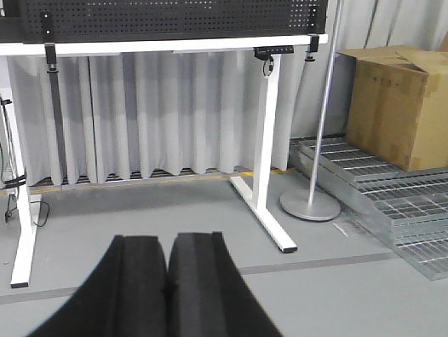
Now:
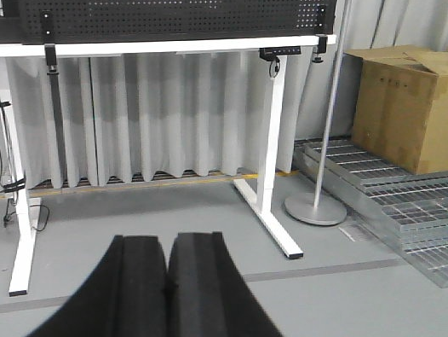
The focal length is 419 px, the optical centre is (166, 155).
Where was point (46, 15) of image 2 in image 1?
[46, 15]
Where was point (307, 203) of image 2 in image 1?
[301, 199]
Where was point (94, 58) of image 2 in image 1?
[92, 57]
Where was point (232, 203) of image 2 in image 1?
[228, 200]
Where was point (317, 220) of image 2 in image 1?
[311, 216]
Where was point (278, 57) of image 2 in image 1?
[272, 56]
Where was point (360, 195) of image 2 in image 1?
[353, 192]
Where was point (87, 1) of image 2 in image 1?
[86, 1]
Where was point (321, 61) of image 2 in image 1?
[313, 59]
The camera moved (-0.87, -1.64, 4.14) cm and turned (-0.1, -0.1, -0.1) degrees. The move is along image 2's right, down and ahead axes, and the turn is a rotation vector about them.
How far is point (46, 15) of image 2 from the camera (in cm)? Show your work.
Same point in image 1: (46, 15)
Lens distortion: small
With the camera's turn undone = (46, 15) rotated by (0.1, 0.1, 0.1) degrees = (47, 14)
Disparity in x = 47 - 46 = 1 px, too small to triangulate
Estimated depth ~ 119.7 cm
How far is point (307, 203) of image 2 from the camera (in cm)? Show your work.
Same point in image 1: (301, 199)
Lens distortion: small
With the camera's turn undone = (301, 199) rotated by (0.1, 0.1, 0.1) degrees = (302, 199)
Disparity in x = 302 - 307 = -5 px, too small to triangulate
Estimated depth ~ 199.6 cm
